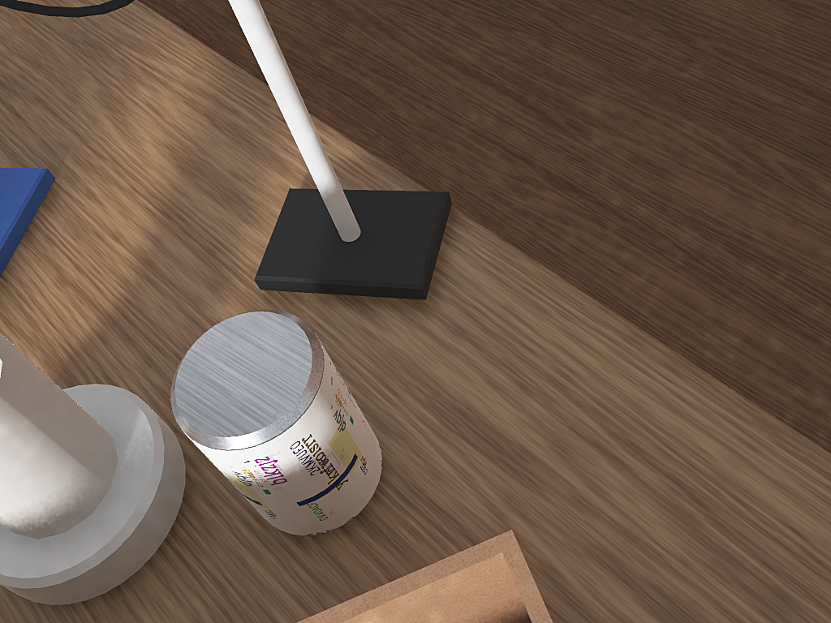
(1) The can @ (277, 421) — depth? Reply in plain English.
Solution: I'd estimate 40.6 centimeters.
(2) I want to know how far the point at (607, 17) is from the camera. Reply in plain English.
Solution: It's 176.7 centimeters away.
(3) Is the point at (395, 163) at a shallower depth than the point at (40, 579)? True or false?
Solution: false
